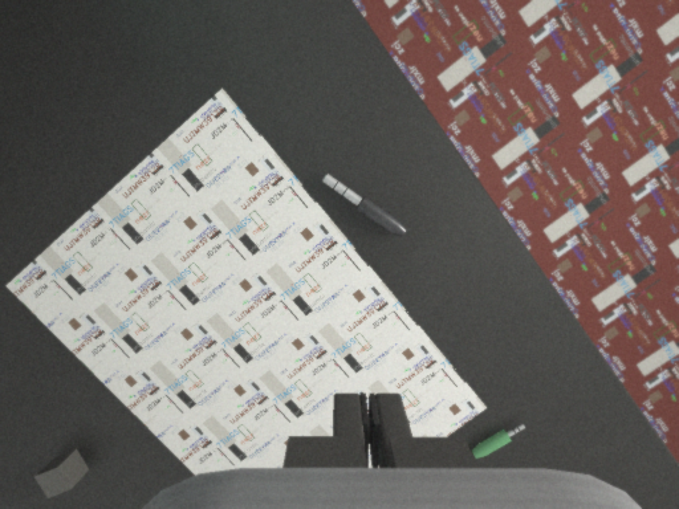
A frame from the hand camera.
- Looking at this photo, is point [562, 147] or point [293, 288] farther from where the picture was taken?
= point [562, 147]
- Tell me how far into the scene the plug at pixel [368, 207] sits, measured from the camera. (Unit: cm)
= 24.3
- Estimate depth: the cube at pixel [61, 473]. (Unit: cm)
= 26.5
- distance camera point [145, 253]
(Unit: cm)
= 25.9
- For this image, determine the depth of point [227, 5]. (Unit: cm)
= 23.4
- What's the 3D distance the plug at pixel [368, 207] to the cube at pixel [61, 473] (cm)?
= 29.2
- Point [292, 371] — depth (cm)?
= 27.3
